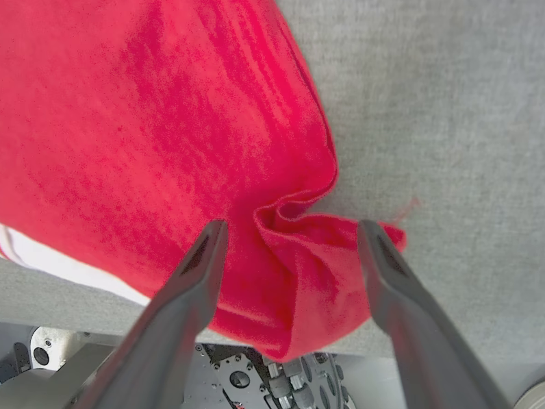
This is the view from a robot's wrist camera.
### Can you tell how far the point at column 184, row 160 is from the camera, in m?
Looks like 0.136 m.

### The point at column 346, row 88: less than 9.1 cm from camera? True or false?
False

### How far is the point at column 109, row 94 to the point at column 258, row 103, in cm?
I get 6.0 cm.

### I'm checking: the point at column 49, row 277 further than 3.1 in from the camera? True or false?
True

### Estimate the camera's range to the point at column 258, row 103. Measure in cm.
It's roughly 12.4 cm from the lens.

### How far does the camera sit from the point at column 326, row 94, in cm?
Around 12.7 cm.

